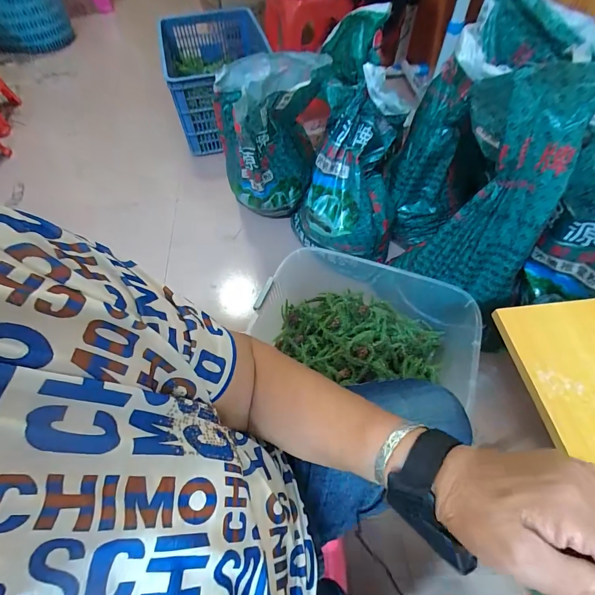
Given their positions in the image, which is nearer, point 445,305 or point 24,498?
point 24,498

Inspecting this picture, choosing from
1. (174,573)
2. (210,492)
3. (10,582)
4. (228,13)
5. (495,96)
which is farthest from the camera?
(228,13)

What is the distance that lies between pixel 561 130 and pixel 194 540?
67.7 centimetres

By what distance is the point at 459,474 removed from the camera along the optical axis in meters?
0.212

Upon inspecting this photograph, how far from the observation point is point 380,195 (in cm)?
91.6

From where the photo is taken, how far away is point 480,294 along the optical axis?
0.722 metres

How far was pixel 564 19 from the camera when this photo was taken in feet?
2.417

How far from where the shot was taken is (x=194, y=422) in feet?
0.787

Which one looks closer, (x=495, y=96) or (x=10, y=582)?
(x=10, y=582)

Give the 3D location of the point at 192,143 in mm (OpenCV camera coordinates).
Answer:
(-446, -649, 1401)

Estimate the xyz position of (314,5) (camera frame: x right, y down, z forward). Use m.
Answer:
(0.049, -0.857, 0.973)

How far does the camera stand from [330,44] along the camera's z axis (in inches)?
31.42

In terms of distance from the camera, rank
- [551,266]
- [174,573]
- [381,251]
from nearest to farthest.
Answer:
[174,573] < [551,266] < [381,251]

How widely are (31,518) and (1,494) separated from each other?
18mm

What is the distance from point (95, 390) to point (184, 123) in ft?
4.815

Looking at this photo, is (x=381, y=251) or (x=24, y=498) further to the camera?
(x=381, y=251)

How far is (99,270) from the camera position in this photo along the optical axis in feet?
0.663

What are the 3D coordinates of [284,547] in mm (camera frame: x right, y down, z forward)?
(-11, 211, 279)

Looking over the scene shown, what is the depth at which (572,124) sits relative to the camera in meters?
0.494

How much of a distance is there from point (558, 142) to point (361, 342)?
1.587 feet

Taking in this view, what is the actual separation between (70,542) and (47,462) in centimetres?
4.0

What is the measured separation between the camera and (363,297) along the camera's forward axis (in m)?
0.860

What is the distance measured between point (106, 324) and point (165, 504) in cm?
10.7
